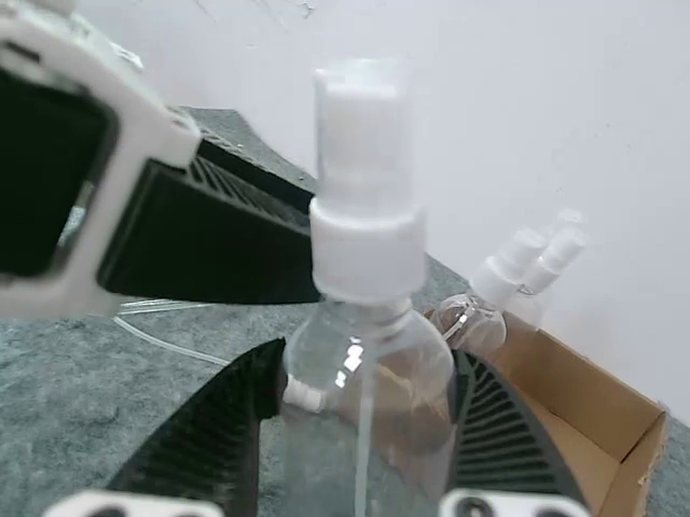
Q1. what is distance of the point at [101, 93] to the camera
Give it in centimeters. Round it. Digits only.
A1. 7

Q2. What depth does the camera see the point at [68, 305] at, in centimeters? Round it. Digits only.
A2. 8

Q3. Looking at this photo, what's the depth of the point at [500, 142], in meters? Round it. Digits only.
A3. 0.50

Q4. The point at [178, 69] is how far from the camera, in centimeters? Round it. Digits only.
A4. 84

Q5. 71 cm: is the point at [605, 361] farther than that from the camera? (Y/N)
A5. N

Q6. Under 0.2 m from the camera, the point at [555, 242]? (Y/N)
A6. N

